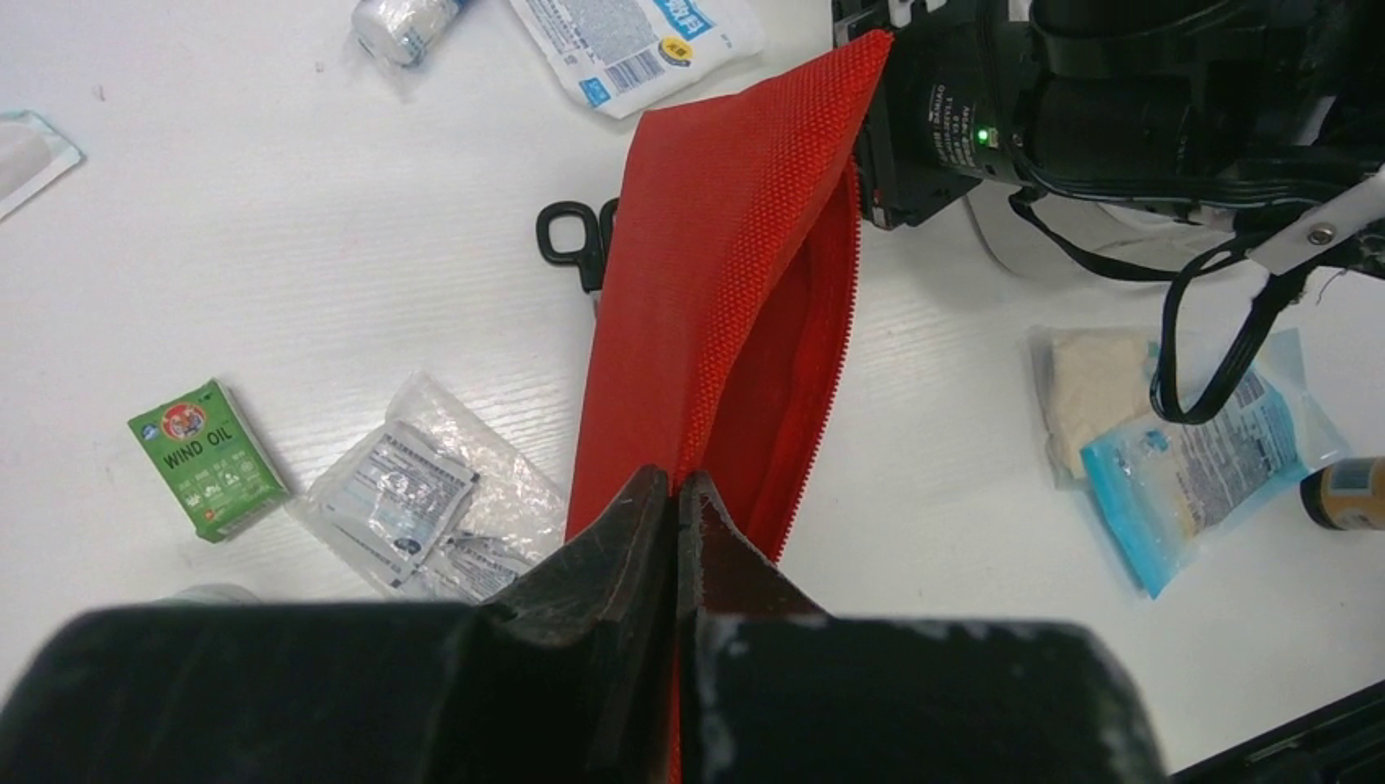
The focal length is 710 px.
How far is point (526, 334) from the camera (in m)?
0.342
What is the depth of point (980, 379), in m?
0.398
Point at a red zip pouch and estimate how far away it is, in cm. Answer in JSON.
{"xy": [729, 294], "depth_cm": 13.2}
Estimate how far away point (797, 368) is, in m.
0.173
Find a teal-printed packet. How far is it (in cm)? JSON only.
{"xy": [1184, 481], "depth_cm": 40.2}
